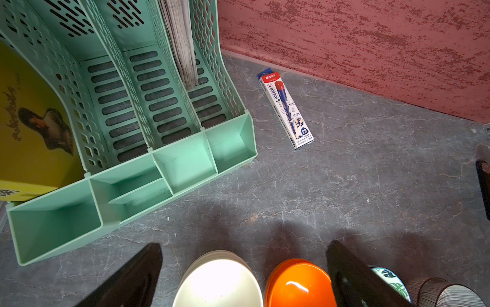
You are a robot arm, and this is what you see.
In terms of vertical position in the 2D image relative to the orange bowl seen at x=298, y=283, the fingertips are further up.
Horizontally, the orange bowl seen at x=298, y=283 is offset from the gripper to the right.
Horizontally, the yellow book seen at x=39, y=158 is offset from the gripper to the left.
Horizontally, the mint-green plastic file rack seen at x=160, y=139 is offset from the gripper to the left.
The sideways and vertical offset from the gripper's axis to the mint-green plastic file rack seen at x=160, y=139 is 16.0 cm to the left and 4.2 cm down.
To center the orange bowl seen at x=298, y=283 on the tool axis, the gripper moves 9.1 cm to the right and 21.9 cm down.
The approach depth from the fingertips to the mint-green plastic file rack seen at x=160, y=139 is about 24.7 cm.
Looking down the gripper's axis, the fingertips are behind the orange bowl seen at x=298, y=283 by 9.9 cm.
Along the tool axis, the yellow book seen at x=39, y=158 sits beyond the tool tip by 11.7 cm.
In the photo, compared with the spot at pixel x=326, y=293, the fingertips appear higher.
